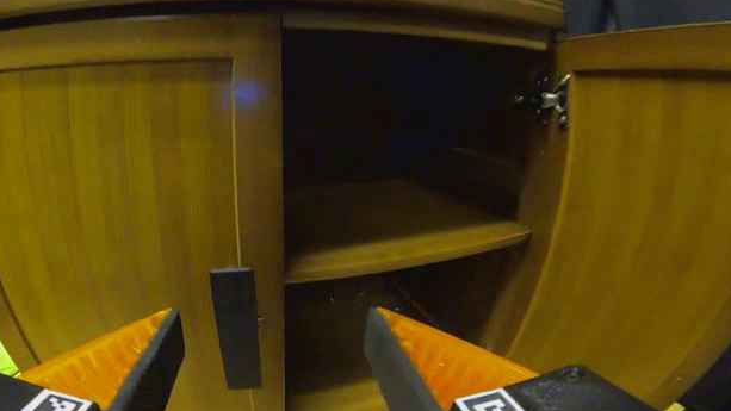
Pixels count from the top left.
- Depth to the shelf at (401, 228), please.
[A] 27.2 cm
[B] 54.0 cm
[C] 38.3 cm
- C
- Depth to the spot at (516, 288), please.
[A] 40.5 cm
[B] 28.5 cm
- A
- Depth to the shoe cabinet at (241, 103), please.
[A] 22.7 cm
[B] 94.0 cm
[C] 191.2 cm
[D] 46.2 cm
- A
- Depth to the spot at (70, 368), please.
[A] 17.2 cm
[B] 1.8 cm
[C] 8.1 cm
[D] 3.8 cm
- C
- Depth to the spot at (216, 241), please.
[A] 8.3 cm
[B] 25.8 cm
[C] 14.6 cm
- B
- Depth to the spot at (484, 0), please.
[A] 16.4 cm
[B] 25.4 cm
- B
